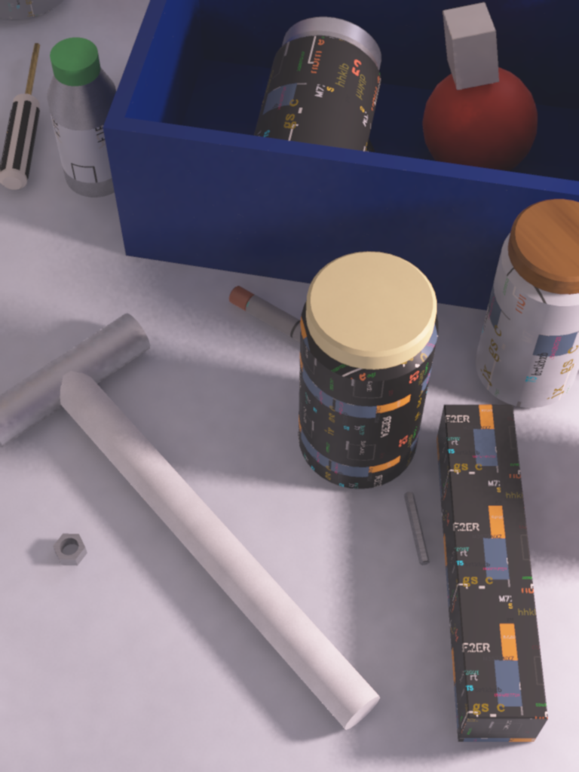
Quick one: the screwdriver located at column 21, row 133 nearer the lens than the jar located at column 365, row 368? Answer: No
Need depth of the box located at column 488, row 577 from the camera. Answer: 63.7 cm
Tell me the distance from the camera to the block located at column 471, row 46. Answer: 75.6 cm
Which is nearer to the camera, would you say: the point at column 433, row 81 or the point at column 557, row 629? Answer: The point at column 557, row 629
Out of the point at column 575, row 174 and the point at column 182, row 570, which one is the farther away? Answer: The point at column 575, row 174
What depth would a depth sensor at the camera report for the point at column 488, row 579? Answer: 63.7 cm
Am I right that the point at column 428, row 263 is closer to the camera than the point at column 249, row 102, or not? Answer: Yes
